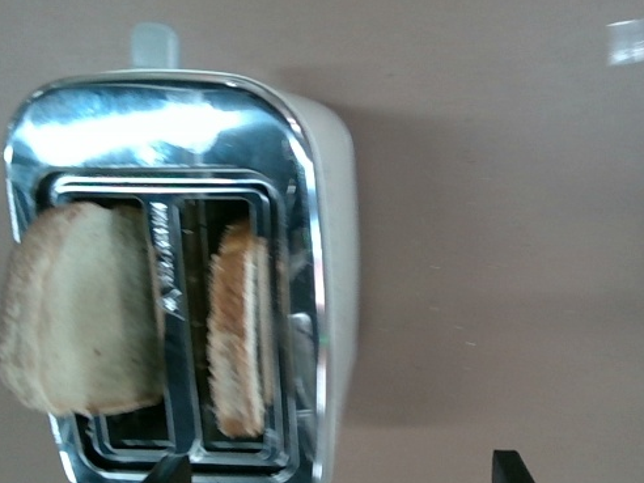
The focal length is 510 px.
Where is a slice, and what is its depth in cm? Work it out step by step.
Position in the image: (80, 351)
Opposite edges: (66, 205), (85, 414)
Apparent size = √((85 - 66)² + (414 - 205)²) = 210 px
Actual size ≈ 9.5 cm
Depth = focal length · actual size / apparent size = 510 · 9.5 / 210 = 23.1 cm
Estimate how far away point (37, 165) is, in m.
0.233
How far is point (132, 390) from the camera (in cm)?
26.0
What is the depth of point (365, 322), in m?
0.441
